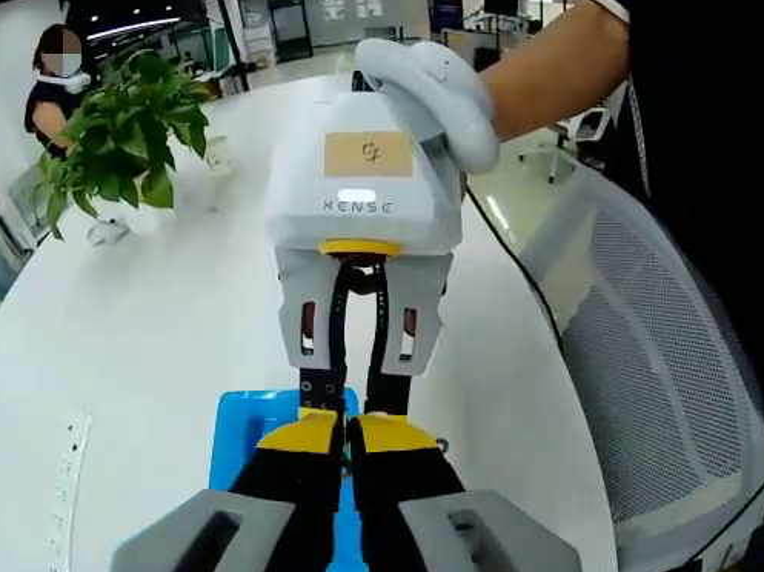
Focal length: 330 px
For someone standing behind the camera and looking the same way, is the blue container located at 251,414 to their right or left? left
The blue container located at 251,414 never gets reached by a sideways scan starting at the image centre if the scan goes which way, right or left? right
